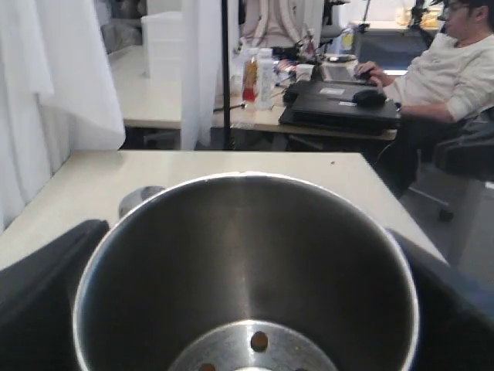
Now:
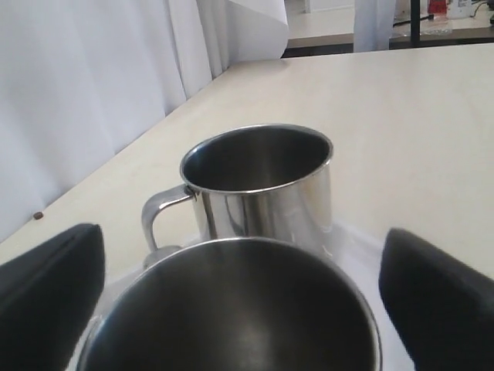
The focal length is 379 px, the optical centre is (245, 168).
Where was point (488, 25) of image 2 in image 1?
[278, 123]
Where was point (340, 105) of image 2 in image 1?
hidden
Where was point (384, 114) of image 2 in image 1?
hidden
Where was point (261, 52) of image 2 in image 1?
[100, 144]
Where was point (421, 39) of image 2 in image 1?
[234, 127]
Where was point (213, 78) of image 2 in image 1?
[52, 175]
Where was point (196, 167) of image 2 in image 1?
hidden
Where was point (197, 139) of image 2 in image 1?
hidden
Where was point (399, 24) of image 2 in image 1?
[219, 110]
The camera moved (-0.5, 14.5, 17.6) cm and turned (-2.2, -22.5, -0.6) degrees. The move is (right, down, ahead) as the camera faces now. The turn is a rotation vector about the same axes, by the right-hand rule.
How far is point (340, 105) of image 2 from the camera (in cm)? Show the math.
In image 1: hidden, so can't triangulate
Depth: about 49.3 cm
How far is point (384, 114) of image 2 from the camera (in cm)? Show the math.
In image 1: hidden, so can't triangulate
Depth: about 44.5 cm
